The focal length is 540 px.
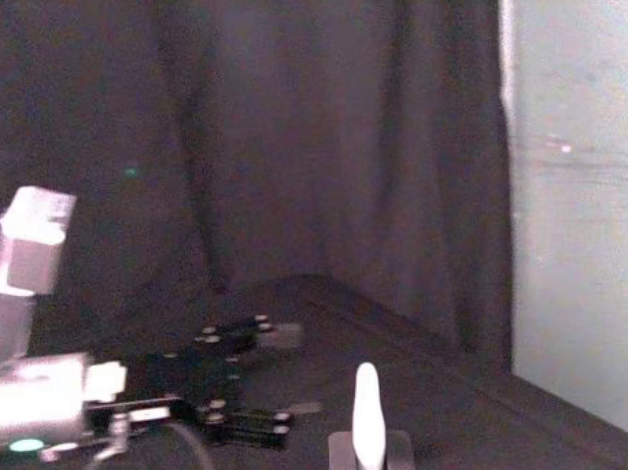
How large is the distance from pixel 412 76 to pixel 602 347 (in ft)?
1.624

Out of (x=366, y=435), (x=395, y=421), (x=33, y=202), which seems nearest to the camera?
(x=366, y=435)

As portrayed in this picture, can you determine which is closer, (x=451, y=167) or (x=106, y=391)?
(x=106, y=391)

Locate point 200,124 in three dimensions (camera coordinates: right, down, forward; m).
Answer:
(-0.154, -0.151, 0.745)

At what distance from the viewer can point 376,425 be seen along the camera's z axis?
0.142 meters

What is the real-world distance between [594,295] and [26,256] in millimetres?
757

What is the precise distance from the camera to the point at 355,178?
2.699 ft

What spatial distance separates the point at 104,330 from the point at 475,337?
60.6 centimetres

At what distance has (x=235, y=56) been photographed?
0.736 m

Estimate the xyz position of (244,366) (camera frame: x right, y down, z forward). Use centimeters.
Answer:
(-8.0, 15.2, 62.4)

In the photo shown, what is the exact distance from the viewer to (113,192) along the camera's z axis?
2.368ft

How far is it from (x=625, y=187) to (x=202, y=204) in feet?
1.884

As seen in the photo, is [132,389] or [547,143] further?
[547,143]

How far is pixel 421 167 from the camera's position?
82.9 centimetres

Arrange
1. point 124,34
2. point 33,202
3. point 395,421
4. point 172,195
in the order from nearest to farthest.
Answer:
point 33,202 → point 395,421 → point 124,34 → point 172,195

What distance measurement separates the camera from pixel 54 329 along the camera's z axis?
74.7cm

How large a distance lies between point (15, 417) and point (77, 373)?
0.041 metres

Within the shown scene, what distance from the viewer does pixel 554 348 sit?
0.870 m

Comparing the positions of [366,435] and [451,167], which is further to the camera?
[451,167]

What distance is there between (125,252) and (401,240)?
0.417 meters

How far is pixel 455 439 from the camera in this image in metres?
0.471

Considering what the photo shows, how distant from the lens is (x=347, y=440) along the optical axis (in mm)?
143

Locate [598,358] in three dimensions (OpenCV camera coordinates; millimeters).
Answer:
(433, 188, 799)
